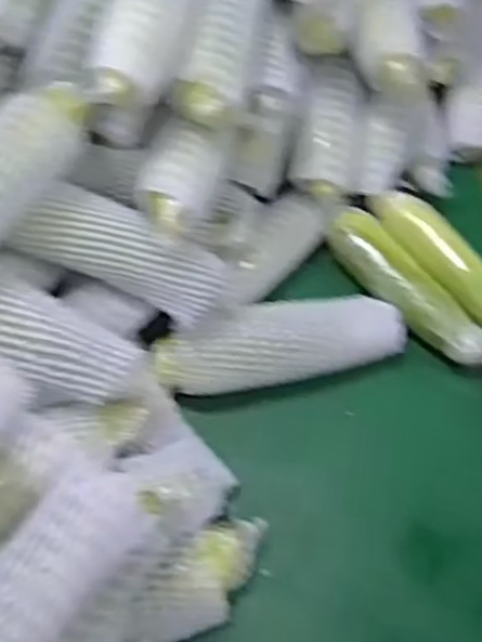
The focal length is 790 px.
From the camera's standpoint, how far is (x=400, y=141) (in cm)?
80.2

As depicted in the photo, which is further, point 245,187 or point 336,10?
point 245,187

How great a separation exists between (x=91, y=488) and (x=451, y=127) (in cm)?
53.7

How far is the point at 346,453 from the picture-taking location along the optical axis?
2.488 ft

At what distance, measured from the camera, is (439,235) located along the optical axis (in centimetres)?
77.5

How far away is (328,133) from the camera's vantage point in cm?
77.8

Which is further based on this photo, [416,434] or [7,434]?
[416,434]

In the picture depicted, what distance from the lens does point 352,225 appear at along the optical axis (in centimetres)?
79.3

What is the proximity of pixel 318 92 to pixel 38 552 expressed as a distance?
0.48m

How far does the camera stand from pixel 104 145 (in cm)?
71.4

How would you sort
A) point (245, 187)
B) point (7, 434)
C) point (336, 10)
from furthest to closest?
point (245, 187) > point (336, 10) > point (7, 434)

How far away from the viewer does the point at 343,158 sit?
78.7 centimetres

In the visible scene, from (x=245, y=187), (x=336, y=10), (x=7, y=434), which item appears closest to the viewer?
(x=7, y=434)

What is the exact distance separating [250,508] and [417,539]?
0.488 feet

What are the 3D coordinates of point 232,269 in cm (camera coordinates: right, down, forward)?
(-0.7, -5.2, 76.4)

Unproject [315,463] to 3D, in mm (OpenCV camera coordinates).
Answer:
(72, 128, 758)

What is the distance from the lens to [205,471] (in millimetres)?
699

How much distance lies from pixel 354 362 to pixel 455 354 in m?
0.10

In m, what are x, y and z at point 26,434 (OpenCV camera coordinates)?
(-0.148, 0.076, 0.599)

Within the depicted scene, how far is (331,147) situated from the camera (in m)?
0.78

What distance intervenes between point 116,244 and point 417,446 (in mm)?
330

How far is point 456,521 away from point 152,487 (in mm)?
272
